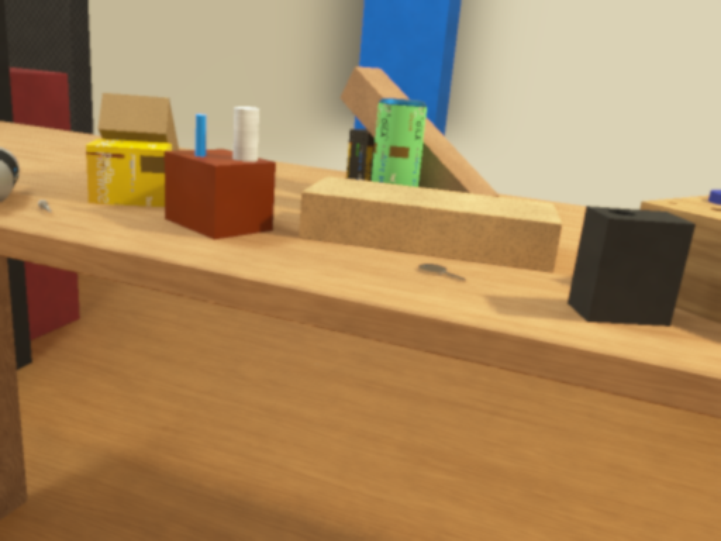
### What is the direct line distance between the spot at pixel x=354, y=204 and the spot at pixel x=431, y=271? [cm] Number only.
10.8

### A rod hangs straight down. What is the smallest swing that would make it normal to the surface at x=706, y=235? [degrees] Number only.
90

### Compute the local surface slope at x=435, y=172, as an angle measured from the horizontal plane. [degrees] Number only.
90

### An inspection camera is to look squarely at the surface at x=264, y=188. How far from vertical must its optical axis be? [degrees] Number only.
90

